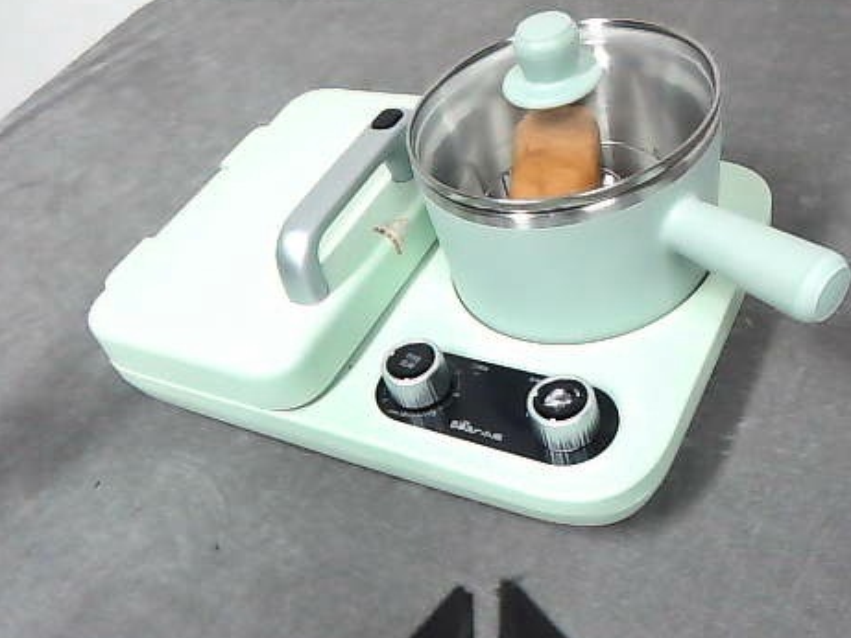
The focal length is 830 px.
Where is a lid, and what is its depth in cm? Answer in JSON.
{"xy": [648, 83], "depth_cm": 43.5}
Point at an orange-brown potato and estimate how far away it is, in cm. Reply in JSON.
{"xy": [554, 150], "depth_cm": 41.2}
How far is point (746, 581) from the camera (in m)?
0.39
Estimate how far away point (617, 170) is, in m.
0.45
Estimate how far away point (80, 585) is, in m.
0.48
